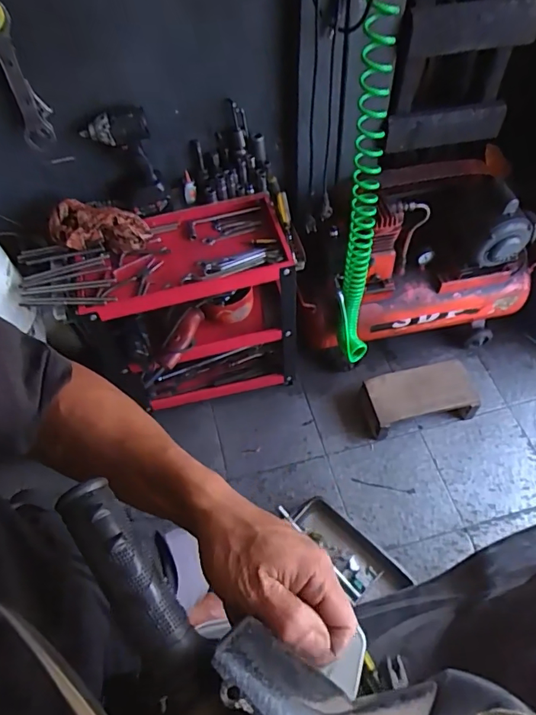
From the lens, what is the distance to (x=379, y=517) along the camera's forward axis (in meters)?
1.29

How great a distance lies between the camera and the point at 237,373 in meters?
1.48

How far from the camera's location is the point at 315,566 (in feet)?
0.98

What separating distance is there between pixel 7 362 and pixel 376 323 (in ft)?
3.82

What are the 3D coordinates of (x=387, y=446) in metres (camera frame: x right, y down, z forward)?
(0.355, 0.266, 1.401)

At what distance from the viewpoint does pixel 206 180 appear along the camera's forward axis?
117.0cm

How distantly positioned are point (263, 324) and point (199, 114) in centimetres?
53.1

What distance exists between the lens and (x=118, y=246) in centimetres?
112.0

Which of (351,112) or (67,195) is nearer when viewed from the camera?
(351,112)

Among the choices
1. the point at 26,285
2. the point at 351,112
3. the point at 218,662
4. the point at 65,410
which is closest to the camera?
the point at 218,662

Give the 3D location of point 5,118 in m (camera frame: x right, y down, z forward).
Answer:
(-0.534, -0.484, 0.966)

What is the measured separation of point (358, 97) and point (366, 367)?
81.6 cm

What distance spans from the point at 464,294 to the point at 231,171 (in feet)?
2.43

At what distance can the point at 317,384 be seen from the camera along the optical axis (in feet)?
5.00

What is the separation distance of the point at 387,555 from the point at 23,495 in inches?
42.40

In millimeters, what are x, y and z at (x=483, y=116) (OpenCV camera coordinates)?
(513, -572, 1136)

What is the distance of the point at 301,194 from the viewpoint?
1251 mm

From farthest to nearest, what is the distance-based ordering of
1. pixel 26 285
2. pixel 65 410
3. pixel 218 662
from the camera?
pixel 26 285 → pixel 65 410 → pixel 218 662

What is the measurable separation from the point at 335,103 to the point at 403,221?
1.093ft

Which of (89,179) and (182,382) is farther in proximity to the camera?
(182,382)

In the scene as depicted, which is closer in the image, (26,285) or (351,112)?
(351,112)

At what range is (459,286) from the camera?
4.423 ft

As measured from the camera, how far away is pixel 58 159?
3.438 ft
